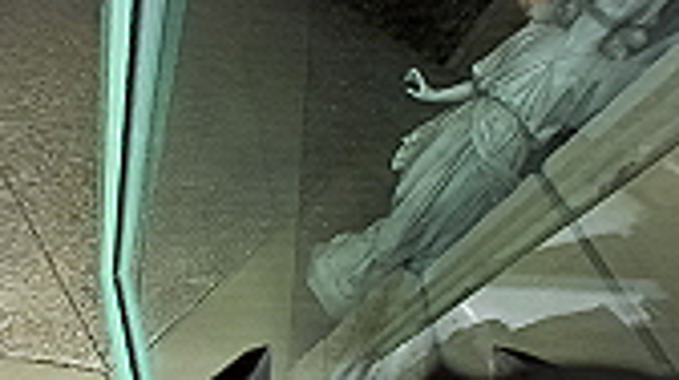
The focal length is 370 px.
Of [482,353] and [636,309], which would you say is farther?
[482,353]

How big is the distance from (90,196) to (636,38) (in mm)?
1297

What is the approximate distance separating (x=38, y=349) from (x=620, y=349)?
1227 mm

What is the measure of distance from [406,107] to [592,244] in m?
0.114

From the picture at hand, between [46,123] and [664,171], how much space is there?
1.503 meters

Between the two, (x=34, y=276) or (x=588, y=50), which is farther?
(x=34, y=276)

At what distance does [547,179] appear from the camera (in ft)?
0.556

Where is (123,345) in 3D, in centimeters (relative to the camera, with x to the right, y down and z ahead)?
(-56.0, 40.6, 94.8)

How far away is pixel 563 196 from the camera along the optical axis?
162 millimetres

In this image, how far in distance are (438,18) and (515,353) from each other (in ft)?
0.467

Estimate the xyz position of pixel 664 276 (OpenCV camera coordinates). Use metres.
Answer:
(0.117, 0.031, 0.131)

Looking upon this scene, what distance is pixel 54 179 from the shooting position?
3.603 ft

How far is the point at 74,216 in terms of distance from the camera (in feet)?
3.506

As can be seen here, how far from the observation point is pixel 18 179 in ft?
3.493

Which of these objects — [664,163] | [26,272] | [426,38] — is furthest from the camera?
[26,272]

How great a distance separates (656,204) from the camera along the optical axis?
131mm

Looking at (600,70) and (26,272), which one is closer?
(600,70)

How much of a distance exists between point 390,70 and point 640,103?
0.117 metres

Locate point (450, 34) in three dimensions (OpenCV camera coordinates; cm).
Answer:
(5.3, -7.3, 17.2)

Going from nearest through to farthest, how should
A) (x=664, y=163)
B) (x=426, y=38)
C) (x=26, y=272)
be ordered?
(x=664, y=163) < (x=426, y=38) < (x=26, y=272)

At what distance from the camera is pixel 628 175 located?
0.455 ft

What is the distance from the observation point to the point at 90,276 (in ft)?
3.326

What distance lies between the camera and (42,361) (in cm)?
92.5
